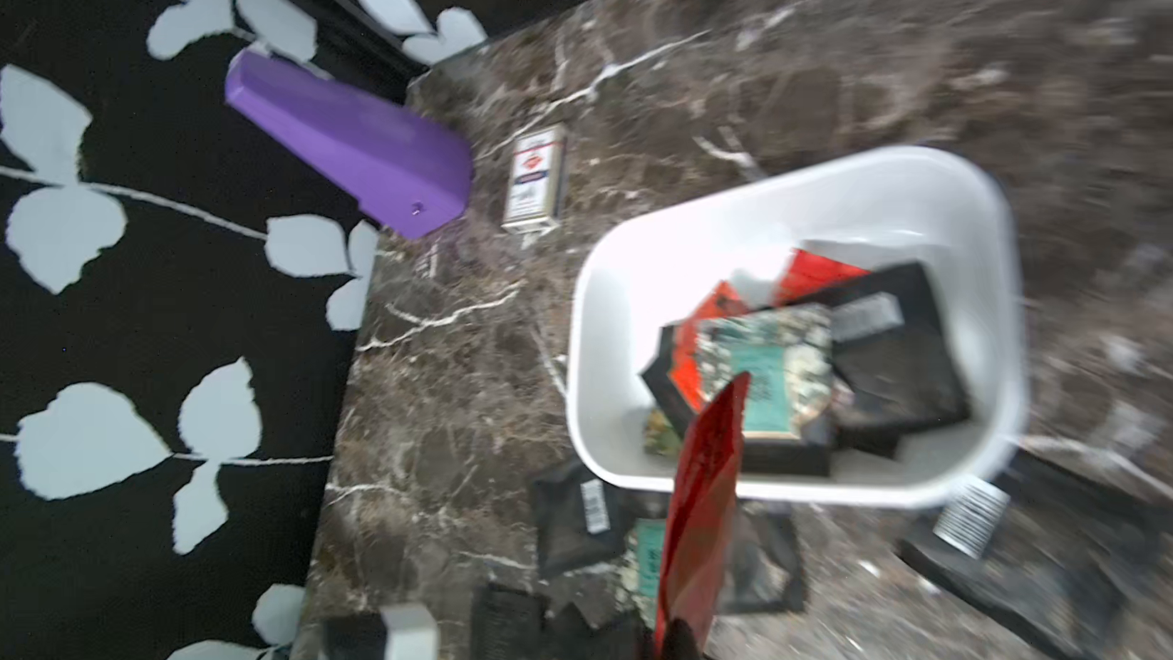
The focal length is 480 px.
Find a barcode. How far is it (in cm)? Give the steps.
Location: (965, 526)
Edge pixels: (954, 546), (989, 484)
Size in the image = sqrt((989 - 954)^2 + (546 - 484)^2) = 71 px
Real size ≈ 3.5 cm
Distance from the camera = focal length * real size / size in the image = 480 * 3.5 / 71 = 23.7 cm
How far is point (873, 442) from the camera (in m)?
0.269
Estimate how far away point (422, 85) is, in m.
0.624
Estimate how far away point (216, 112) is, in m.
0.505
